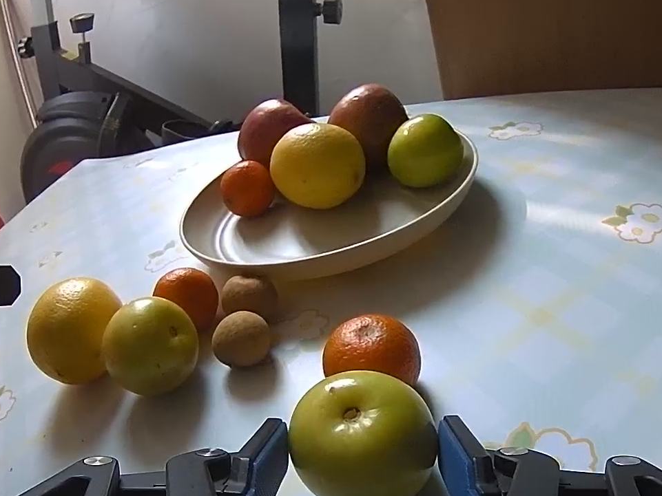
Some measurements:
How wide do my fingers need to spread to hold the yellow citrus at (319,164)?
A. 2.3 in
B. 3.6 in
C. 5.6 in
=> A. 2.3 in
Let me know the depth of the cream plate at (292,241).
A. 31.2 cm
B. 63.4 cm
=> A. 31.2 cm
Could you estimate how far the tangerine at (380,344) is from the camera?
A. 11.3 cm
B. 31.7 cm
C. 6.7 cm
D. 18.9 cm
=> D. 18.9 cm
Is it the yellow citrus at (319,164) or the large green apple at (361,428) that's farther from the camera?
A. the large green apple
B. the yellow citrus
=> B. the yellow citrus
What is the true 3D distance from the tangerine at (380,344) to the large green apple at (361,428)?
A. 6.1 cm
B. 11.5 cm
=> A. 6.1 cm
